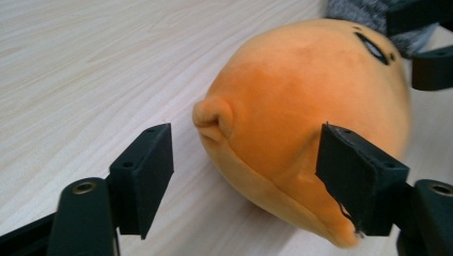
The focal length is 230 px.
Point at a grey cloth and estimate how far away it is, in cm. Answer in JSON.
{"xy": [363, 12], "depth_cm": 30.6}
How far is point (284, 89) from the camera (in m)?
0.110
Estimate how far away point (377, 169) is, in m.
0.067
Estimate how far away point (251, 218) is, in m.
0.173
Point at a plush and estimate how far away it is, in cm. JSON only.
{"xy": [313, 74], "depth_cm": 10.8}
